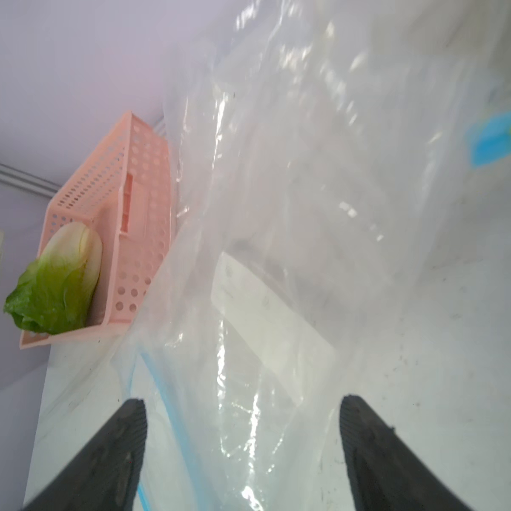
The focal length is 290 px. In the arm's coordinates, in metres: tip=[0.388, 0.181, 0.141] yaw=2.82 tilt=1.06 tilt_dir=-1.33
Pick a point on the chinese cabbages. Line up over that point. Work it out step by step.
Chinese cabbages: pixel (58, 284)
Going straight down, the gripper lands at: (376, 394)
Error right in the image ~ -0.428 m
Error up in the image ~ 0.123 m
Image right, in the arm's axes = (cos(yaw), sin(yaw)) = (cos(2.82), sin(2.82)) = (-0.949, 0.316)
Image up, in the arm's axes = (-sin(yaw), cos(yaw)) = (-0.316, -0.949)
Move = error right * image right + error up * image up = -0.428 * (-0.949, 0.316) + 0.123 * (-0.316, -0.949) = (0.367, -0.252) m
Goal = tip + move = (0.388, 0.181) + (0.367, -0.252) = (0.755, -0.071) m
Length of the move = sqrt(0.367**2 + (-0.252)**2) = 0.445 m
Lined up before the move (within 0.02 m)? 0.445 >= 0.02, so no
